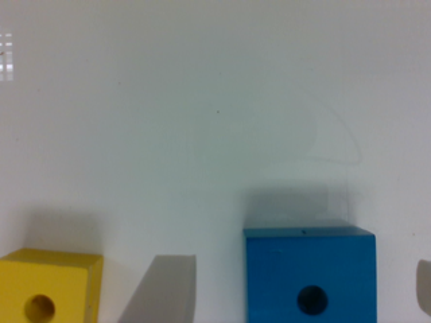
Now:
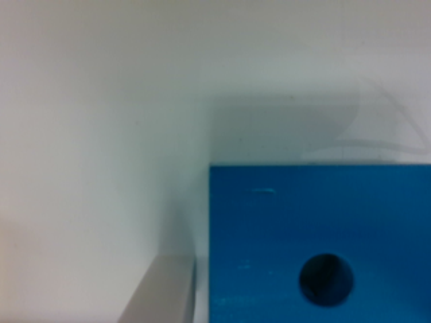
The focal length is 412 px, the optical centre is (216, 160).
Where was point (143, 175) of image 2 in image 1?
[202, 238]
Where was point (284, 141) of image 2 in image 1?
[286, 216]
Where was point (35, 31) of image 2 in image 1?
[139, 156]
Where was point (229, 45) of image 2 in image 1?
[252, 160]
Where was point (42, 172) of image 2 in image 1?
[143, 238]
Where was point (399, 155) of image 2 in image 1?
[355, 222]
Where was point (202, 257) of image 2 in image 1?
[239, 287]
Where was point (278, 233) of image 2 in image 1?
[284, 274]
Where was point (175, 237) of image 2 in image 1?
[223, 275]
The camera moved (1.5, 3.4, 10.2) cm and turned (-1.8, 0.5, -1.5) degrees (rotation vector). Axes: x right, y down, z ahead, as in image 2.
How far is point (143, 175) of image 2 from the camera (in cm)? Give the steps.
In image 1: (202, 238)
Lens distortion: small
Corrected for the turn = (202, 238) rotated by (1.8, -0.5, 1.5) degrees = (197, 224)
Disparity in x = 197 − 143 = 54 px
Pixels from centre = 197 − 216 = -19 px
Depth = (focal length × move right − pixels from centre × move ahead) / disparity = (412 × 1.5 − (-19) × 10.2) / 54 = (618 − (-193.8)) / 54 = 811.8 / 54 = 15.0 cm
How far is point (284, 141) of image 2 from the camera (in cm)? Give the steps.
In image 1: (286, 216)
Lens distortion: small
Corrected for the turn = (286, 216) rotated by (1.8, -0.5, 1.5) degrees = (281, 205)
Disparity in y = 205 − 141 = 64 px
Pixels from centre = 205 − 160 = 45 px
Depth = (focal length × move down − pixels from centre × move ahead) / disparity = (412 × 3.4 − 45 × 10.2) / 64 = (1400.8 − 459) / 64 = 941.8 / 64 = 14.7 cm
